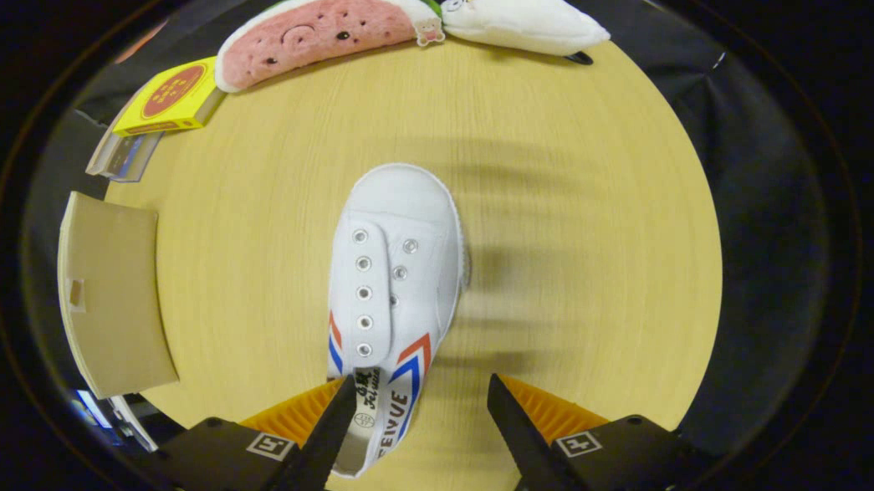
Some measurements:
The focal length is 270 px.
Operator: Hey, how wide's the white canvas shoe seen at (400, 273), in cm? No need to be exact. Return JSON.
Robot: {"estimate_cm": 7}
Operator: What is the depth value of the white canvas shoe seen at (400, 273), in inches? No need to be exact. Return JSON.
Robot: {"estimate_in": 6}
